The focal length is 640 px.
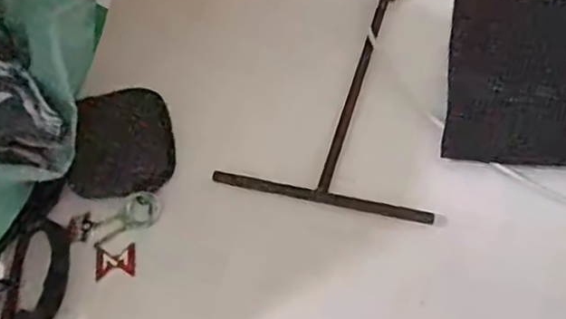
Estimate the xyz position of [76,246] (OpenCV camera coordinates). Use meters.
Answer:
(-0.157, 0.067, 0.506)

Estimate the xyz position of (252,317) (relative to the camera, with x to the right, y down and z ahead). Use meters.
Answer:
(-0.021, 0.113, 0.460)

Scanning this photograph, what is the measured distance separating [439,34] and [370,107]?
0.361ft

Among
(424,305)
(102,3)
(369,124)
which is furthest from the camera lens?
(369,124)

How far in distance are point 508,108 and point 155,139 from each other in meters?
0.302

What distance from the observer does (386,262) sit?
47.2cm

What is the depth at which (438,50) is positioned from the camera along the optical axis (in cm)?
59.0

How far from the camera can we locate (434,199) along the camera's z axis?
502 millimetres

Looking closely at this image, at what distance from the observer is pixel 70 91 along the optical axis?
51.2cm

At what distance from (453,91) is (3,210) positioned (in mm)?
368

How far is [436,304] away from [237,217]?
0.557 feet

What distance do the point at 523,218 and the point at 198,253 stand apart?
0.250 metres

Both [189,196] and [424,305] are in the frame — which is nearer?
[424,305]

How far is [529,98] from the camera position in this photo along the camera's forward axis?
53.9 centimetres

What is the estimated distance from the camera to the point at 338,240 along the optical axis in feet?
1.615

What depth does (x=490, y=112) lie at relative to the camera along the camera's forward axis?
0.538 m

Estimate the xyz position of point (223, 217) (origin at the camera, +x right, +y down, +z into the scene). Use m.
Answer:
(-0.046, 0.047, 0.515)

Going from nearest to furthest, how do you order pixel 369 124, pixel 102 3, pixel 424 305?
1. pixel 424 305
2. pixel 102 3
3. pixel 369 124

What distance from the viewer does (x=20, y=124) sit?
48.6 cm

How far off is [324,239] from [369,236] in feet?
0.115

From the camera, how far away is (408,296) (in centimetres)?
44.9

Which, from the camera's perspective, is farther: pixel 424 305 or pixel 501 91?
pixel 501 91

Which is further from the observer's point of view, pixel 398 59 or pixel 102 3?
pixel 398 59
